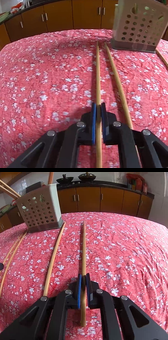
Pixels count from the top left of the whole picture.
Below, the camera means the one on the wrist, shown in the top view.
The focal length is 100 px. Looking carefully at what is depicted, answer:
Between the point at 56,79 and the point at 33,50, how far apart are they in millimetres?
146

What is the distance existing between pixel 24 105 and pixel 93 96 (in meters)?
0.12

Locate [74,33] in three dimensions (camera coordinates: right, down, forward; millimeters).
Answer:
(-33, -155, 267)

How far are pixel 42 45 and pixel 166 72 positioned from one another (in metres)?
0.33

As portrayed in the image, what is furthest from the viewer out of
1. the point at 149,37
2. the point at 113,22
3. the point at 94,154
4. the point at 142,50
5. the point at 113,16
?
the point at 113,22

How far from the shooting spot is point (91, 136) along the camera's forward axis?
0.214 ft

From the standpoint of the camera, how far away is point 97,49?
8.06 inches

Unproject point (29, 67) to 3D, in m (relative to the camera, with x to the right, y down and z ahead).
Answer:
(-0.124, -0.036, 0.189)

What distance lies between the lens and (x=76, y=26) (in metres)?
1.10

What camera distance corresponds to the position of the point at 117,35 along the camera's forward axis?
0.591 ft

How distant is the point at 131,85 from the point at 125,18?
0.13 meters

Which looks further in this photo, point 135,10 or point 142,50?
point 142,50

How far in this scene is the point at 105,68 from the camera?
171 mm

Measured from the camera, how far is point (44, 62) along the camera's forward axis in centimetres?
19.3

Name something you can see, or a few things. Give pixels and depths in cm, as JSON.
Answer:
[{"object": "tablecloth", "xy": [36, 74], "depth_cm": 17.3}]

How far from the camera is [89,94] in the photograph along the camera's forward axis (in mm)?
139

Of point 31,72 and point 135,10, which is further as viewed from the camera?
point 31,72

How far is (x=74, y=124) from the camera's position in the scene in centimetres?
7.6
